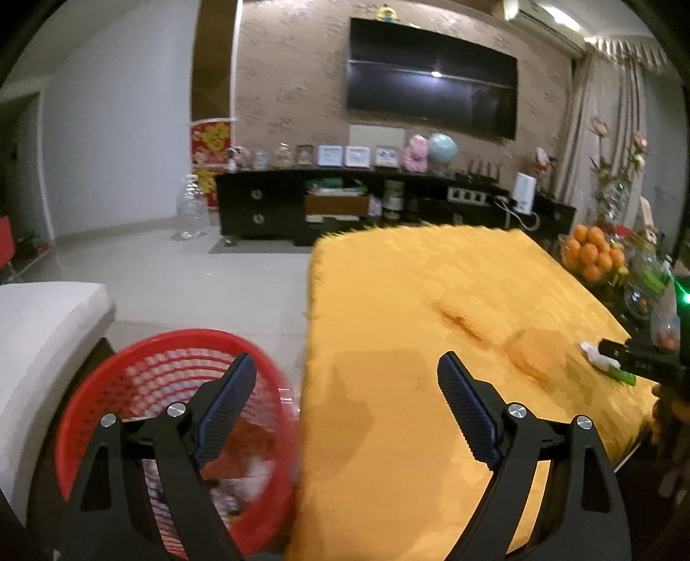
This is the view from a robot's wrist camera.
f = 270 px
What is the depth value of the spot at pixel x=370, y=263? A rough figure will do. 0.5 meters
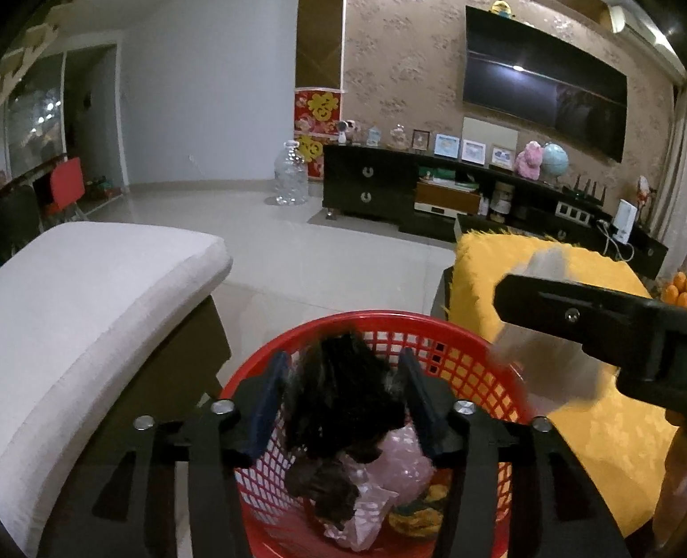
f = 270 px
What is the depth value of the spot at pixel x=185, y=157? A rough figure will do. 2.1 meters
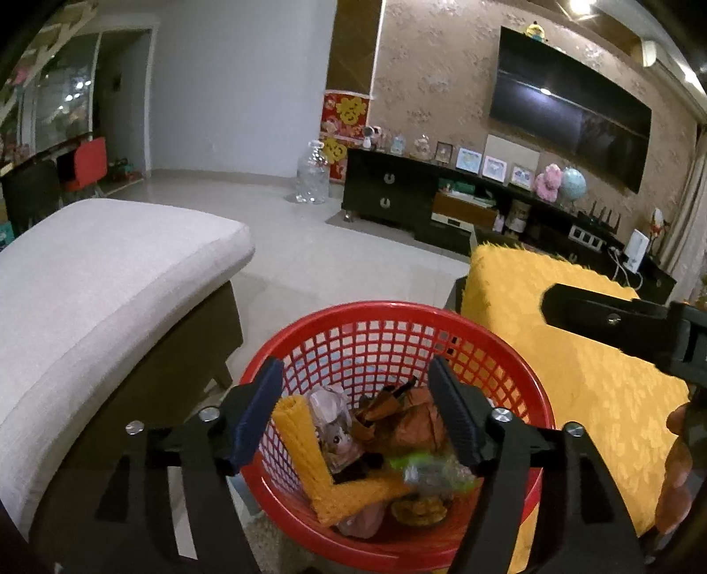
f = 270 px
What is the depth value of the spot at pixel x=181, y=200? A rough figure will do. 1.7 meters
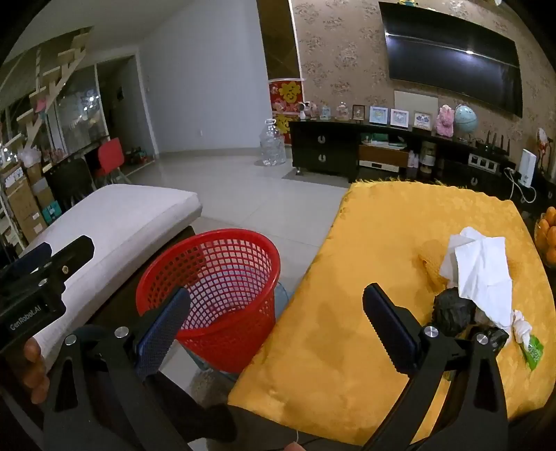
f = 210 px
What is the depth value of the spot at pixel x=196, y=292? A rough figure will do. 0.4 meters
